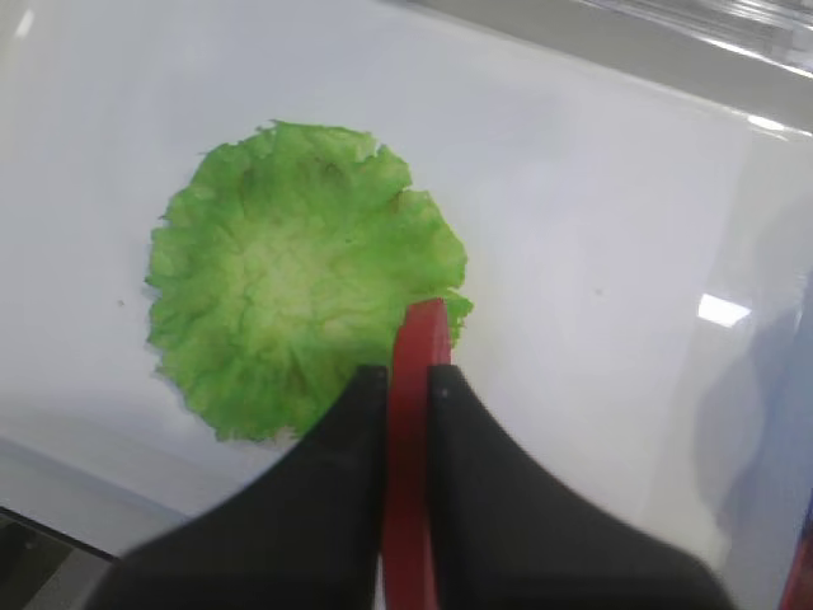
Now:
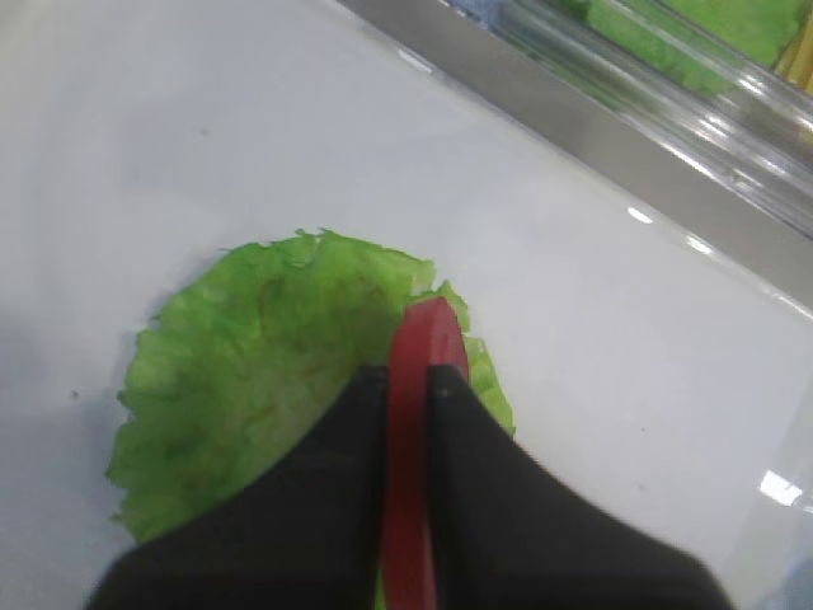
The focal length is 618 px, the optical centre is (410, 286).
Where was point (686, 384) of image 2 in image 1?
[624, 203]
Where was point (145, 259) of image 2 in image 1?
[153, 183]
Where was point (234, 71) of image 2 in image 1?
[194, 20]
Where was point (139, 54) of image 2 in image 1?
[119, 23]
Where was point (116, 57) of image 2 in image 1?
[102, 30]
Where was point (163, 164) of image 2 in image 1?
[152, 106]
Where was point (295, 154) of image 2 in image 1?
[255, 76]
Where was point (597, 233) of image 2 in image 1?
[524, 89]
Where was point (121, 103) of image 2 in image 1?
[112, 65]
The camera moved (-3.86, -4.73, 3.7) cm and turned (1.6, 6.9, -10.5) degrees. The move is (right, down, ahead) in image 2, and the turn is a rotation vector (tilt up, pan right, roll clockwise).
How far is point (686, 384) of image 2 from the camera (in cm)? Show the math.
Match in image 1: (624, 203)
Lens distortion: small
Corrected for the turn = (624, 203) rotated by (-1.6, -6.9, 10.5) degrees = (553, 255)
Shift in x = 553 − 686 = -133 px
Pixels from centre = 553 − 410 = 143 px
Depth = (focal length × move right − pixels from centre × move ahead) / shift = (618 × (-3.86) − 143 × 3.7) / (-133) = (-2385.48 − 529.1) / (-133) = -2914.58 / (-133) = 21.9 cm
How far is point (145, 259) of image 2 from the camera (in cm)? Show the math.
Match in image 1: (153, 183)
Lens distortion: small
Corrected for the turn = (153, 183) rotated by (-1.6, -6.9, 10.5) degrees = (86, 141)
Shift in y = 141 − 259 = -118 px
Pixels from centre = 141 − 286 = -145 px
Depth = (focal length × move down − pixels from centre × move ahead) / shift = (618 × (-4.73) − (-145) × 3.7) / (-118) = (-2923.14 − (-536.5)) / (-118) = -2386.64 / (-118) = 20.2 cm
